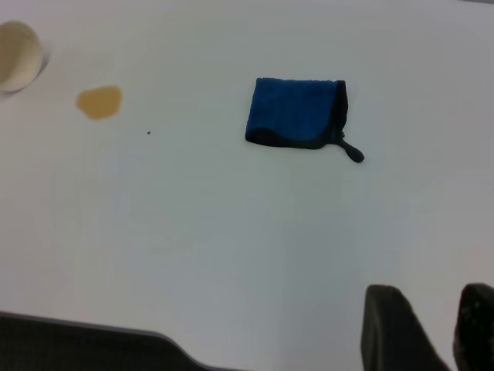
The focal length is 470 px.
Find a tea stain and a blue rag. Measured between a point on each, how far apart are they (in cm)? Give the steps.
Tea stain: pixel (99, 101), depth ≈ 62.4 cm
Blue rag: pixel (297, 114), depth ≈ 60.6 cm
Offset across the image ≈ 26.1 cm
Depth offset = 62.4 - 60.6 = 1.8 cm
Distance = √(offset across the image² + depth offset²) = √(26.1² + 1.8²) = 26.2 cm
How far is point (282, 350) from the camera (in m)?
0.46
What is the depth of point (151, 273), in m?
0.50
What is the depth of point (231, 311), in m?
0.48
